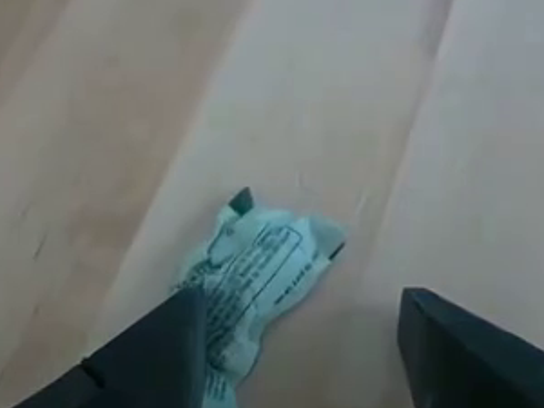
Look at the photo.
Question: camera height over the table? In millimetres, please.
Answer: roughly 110 mm

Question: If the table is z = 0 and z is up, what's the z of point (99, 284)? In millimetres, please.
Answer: roughly 0 mm

